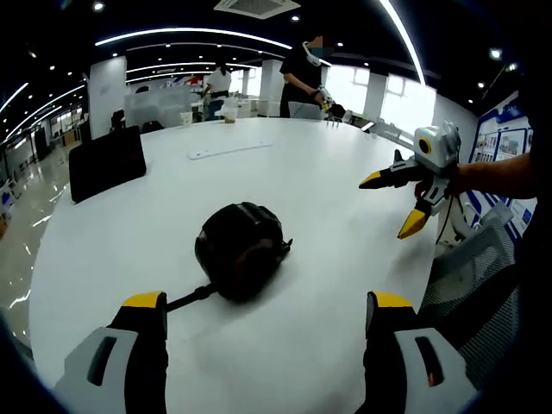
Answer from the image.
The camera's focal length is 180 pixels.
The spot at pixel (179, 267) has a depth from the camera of 19.8 cm.
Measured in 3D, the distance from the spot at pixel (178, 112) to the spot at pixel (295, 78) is 106.9 cm.
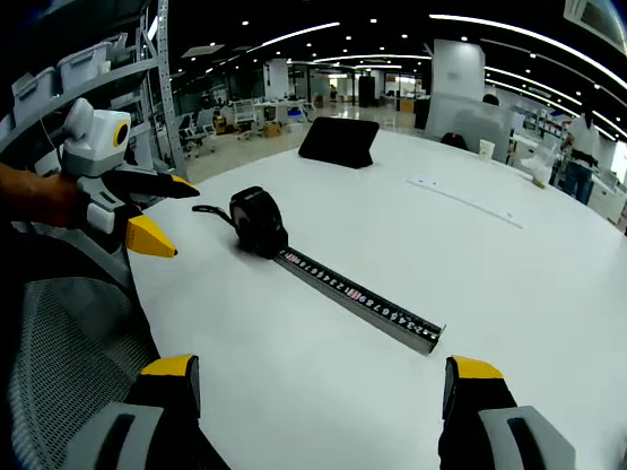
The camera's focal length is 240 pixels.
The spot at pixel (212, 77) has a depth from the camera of 457.5 cm.
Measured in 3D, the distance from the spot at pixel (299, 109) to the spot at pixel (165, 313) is 493.1 cm.
